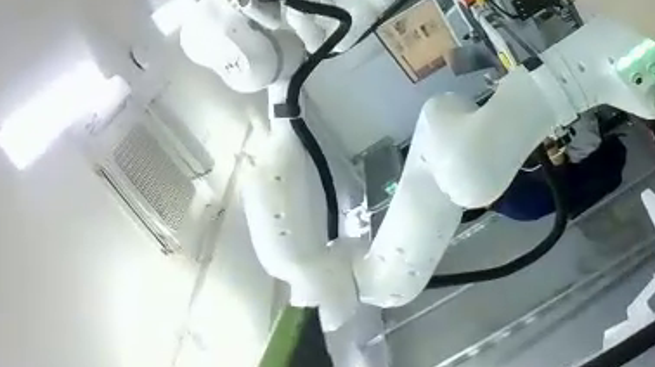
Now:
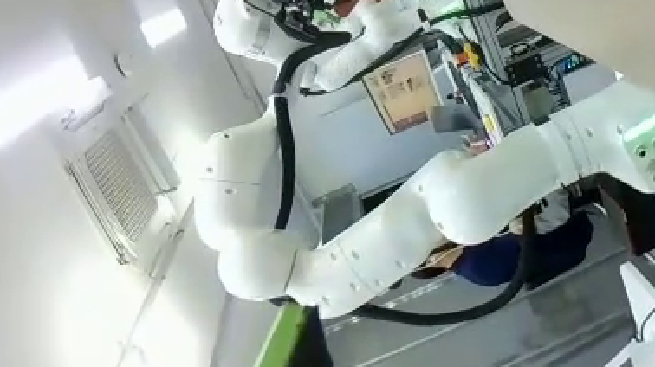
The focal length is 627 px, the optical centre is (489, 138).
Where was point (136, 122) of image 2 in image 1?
[160, 112]
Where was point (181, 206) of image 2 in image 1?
[219, 186]
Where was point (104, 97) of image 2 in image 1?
[125, 94]
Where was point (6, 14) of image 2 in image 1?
[13, 34]
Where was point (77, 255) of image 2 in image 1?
[120, 252]
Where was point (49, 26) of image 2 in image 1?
[58, 36]
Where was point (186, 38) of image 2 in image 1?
hidden
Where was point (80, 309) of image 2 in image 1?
[131, 305]
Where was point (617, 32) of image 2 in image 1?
out of view
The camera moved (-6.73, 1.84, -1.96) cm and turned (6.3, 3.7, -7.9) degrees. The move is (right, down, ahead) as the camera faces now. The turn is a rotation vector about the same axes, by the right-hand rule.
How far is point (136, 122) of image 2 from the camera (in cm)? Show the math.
Same point in image 1: (160, 112)
Lens distortion: too large to triangulate
Estimated depth ~ 286.3 cm
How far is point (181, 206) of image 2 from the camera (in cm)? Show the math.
Same point in image 1: (219, 186)
Lens distortion: too large to triangulate
Estimated depth ~ 307.1 cm
